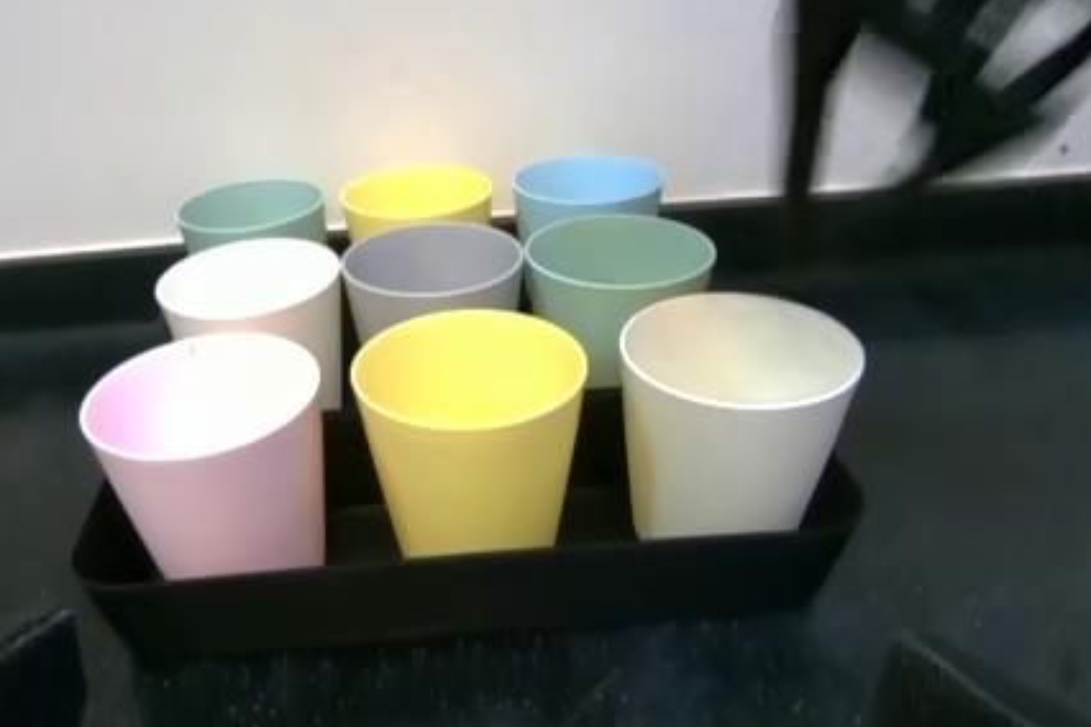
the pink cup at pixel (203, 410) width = 69mm.
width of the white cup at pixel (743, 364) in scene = 66mm.
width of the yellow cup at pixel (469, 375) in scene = 67mm.
